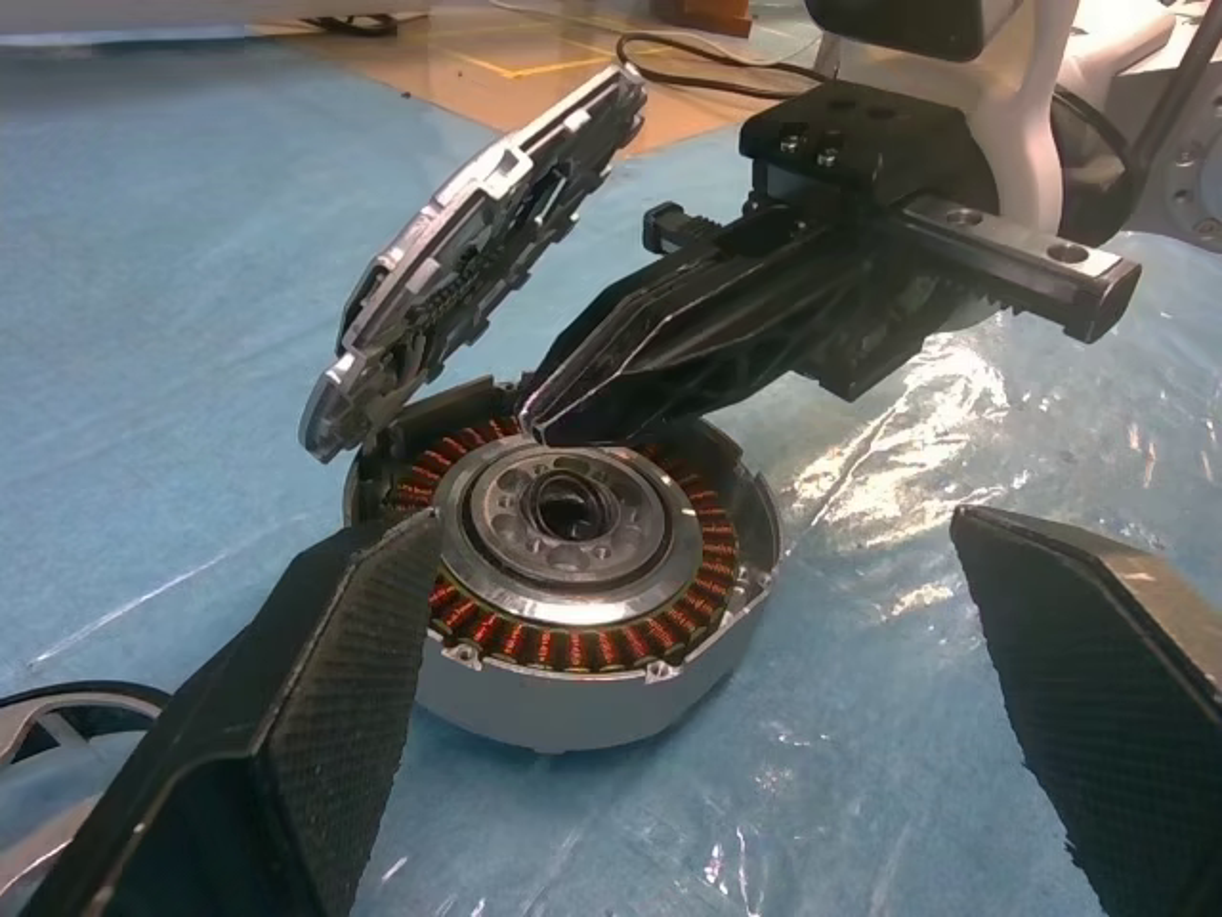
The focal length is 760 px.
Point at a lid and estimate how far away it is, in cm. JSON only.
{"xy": [426, 297], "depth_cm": 12.8}
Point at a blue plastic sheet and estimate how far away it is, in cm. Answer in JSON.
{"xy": [201, 199], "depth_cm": 33.3}
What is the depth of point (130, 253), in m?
0.286
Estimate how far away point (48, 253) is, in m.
0.277
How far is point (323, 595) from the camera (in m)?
0.072
